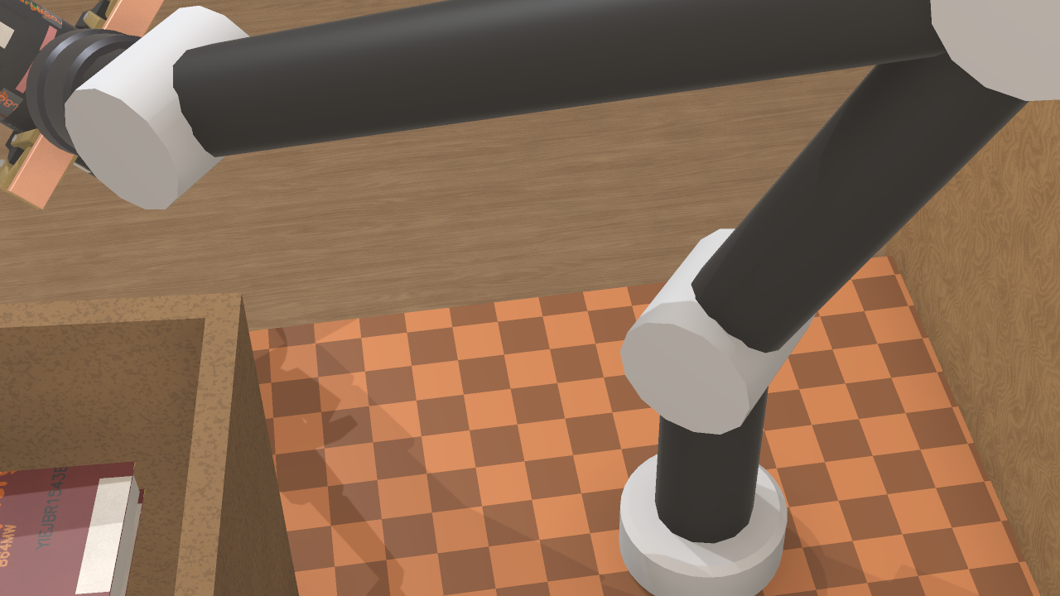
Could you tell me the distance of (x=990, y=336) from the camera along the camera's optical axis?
0.891m

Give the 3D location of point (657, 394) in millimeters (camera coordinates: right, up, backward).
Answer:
(57, -43, -770)

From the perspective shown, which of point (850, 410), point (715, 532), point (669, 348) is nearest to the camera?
point (669, 348)

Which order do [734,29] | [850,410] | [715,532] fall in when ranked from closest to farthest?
[734,29], [715,532], [850,410]

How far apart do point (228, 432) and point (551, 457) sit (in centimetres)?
30.3

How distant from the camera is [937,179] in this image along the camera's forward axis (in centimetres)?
63.2

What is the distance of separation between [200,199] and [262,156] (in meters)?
0.109

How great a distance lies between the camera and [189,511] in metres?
0.633

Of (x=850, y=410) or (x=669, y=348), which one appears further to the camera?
(x=850, y=410)

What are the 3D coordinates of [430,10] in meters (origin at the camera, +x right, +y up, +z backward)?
(-0.039, 0.114, -0.678)

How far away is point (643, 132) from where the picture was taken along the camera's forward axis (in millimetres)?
2257

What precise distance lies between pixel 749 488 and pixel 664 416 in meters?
0.080

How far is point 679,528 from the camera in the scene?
846 millimetres

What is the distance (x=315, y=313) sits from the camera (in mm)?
2032

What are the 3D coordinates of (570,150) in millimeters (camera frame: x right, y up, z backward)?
(52, 193, -2235)

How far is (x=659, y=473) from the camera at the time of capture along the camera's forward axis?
0.840m

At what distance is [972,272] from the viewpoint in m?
0.906

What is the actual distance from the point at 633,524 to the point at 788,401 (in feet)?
0.487

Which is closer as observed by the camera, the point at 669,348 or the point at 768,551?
the point at 669,348

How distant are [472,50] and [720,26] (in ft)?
0.341

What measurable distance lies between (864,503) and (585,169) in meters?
1.334

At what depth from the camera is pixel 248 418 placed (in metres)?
0.717
